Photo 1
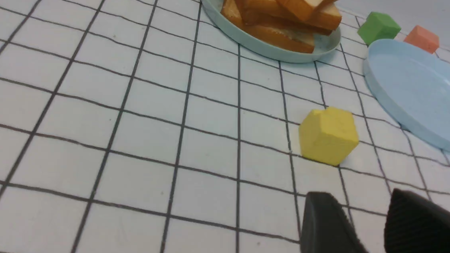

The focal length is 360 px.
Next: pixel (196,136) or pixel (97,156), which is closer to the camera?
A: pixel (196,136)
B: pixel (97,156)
B
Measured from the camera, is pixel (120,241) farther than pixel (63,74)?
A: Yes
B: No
B
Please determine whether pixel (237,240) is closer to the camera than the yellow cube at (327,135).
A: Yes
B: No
A
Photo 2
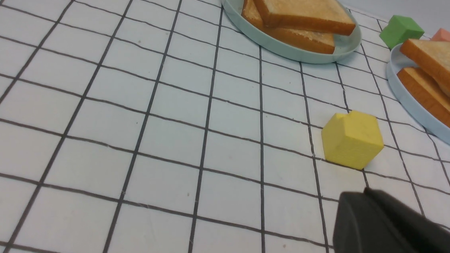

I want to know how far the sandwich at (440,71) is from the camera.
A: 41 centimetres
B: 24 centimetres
A
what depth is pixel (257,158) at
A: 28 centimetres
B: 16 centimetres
A
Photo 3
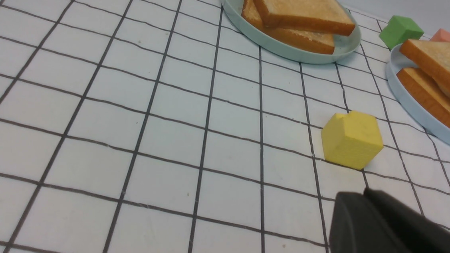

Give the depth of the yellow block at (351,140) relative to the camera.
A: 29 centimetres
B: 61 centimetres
A
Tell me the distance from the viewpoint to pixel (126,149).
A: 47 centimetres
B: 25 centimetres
B
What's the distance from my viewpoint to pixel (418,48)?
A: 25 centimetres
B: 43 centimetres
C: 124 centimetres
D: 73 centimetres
B
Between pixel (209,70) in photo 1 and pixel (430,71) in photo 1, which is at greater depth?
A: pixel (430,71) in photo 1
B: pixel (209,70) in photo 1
A
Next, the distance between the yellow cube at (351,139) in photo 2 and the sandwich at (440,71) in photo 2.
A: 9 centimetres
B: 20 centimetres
B
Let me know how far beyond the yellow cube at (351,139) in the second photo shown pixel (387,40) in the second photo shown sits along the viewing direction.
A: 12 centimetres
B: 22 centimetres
B
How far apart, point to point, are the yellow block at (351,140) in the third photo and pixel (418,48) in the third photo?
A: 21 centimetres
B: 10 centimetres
A
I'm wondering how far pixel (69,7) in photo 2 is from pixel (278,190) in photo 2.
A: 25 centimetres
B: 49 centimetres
A
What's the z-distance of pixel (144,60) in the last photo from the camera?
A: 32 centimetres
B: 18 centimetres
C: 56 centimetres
A
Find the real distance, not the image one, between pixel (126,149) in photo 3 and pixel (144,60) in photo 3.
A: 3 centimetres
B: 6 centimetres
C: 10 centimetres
C
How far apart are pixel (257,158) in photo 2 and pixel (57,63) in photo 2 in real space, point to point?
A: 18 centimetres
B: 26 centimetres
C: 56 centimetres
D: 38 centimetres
A
